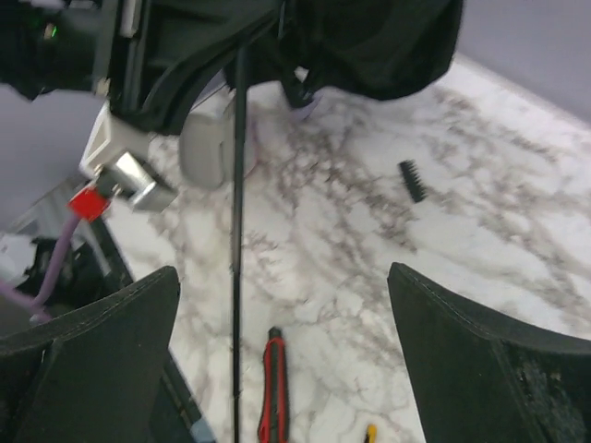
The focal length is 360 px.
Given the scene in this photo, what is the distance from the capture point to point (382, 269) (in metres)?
0.531

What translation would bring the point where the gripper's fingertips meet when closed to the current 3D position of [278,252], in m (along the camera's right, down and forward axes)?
(-0.025, 0.027, 0.436)

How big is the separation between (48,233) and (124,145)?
63.1cm

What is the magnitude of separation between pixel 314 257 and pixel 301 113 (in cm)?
30.1

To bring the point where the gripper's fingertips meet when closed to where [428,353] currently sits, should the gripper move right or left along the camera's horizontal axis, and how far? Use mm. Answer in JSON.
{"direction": "right", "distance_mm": 43}

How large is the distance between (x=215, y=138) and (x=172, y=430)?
1.679 ft

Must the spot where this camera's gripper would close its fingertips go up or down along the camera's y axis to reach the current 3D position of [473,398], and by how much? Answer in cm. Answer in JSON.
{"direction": "down", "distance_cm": 1.8}

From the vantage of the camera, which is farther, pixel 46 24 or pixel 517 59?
pixel 517 59

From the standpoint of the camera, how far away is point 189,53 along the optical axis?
232 mm

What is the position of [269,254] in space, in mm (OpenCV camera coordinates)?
(-47, 50, 587)

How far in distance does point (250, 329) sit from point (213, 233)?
0.607 ft

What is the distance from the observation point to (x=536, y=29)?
53.0 cm

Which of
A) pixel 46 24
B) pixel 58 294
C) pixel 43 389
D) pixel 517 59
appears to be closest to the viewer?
pixel 43 389

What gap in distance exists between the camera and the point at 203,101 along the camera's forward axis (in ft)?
2.590

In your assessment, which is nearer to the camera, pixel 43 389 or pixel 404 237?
pixel 43 389

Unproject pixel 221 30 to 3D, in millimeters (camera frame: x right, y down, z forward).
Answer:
(-51, -128, 238)

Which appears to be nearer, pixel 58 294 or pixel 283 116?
pixel 58 294

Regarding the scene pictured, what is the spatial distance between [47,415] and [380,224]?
0.524 meters

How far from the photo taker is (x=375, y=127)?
0.648 metres

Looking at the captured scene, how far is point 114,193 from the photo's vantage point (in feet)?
0.780

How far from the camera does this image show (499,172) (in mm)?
554

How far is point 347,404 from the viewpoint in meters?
0.464

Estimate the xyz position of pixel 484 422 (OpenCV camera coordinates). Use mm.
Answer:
(38, 41, 73)

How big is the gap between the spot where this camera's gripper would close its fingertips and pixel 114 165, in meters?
0.156

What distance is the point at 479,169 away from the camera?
564mm

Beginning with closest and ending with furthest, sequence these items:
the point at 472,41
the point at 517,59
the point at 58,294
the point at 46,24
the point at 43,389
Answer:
the point at 43,389 < the point at 46,24 < the point at 58,294 < the point at 517,59 < the point at 472,41

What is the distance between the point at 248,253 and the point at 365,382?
0.865 feet
